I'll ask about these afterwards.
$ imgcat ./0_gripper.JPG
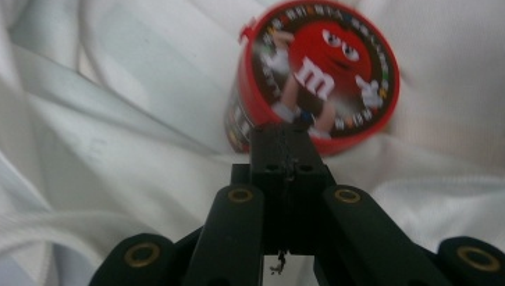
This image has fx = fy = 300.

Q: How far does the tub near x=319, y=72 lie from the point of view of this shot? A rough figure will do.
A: 4 inches
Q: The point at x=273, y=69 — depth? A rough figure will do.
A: 4 inches
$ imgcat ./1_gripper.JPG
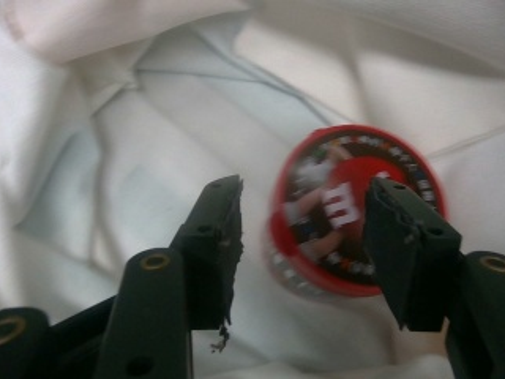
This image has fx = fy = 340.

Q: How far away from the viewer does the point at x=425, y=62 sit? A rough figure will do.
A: 6 inches
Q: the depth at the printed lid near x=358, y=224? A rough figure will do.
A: 4 inches
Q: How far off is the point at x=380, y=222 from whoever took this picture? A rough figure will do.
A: 3 inches
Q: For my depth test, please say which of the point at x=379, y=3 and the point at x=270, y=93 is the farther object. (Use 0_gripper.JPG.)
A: The point at x=379, y=3
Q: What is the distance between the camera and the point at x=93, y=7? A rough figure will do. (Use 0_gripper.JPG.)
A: 7 inches
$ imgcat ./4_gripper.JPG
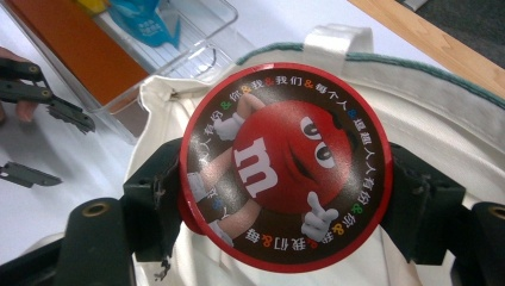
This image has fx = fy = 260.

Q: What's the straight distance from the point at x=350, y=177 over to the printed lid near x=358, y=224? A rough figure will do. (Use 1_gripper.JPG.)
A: 1 inch
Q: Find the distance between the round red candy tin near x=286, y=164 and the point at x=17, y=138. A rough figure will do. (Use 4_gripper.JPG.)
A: 12 inches
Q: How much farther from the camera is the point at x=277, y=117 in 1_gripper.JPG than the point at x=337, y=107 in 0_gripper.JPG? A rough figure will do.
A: 4 inches
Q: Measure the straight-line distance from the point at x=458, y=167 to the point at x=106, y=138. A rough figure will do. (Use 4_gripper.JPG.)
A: 12 inches
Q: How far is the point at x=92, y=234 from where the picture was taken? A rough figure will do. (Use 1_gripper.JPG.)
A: 7 inches
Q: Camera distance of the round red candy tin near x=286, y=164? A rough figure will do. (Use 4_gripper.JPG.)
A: 3 inches
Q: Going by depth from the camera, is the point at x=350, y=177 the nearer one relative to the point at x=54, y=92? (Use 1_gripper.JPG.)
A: Yes
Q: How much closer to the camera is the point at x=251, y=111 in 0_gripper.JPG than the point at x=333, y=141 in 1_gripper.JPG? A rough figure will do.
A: 1 inch
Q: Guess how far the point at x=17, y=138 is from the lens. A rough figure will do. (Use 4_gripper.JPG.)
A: 11 inches
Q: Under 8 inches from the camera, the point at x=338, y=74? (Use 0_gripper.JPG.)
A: Yes
